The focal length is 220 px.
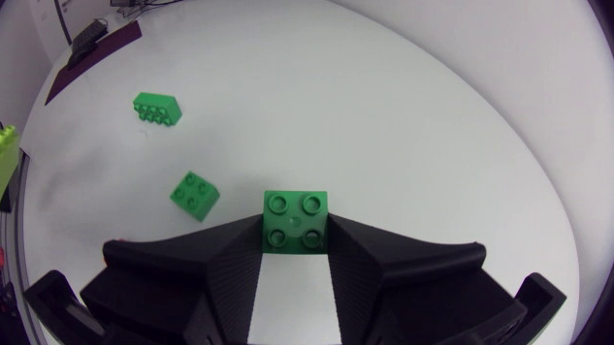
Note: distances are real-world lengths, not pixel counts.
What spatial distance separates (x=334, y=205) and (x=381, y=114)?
0.14 metres

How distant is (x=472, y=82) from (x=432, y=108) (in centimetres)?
22.3

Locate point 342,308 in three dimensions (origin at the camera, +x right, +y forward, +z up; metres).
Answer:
(0.014, 0.073, -0.053)

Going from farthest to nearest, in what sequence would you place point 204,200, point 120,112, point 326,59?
1. point 326,59
2. point 120,112
3. point 204,200

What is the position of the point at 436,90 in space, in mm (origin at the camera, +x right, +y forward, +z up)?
(223, 313, 137)

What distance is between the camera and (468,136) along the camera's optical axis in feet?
0.87

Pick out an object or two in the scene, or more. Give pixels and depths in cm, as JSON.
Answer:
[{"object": "square green brick", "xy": [295, 221], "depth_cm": 10.7}]

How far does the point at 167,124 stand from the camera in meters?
0.22

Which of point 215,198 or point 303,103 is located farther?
point 303,103

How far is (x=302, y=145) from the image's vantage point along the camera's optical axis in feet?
0.73

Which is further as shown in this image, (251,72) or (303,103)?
(251,72)

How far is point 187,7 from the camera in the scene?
46.6 cm

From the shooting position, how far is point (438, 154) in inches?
9.40

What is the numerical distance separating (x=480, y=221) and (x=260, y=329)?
25.4 cm

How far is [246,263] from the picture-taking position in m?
0.07

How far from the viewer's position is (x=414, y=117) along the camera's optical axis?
0.27 metres

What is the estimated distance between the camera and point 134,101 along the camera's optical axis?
0.20m

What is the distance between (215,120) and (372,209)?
192 millimetres
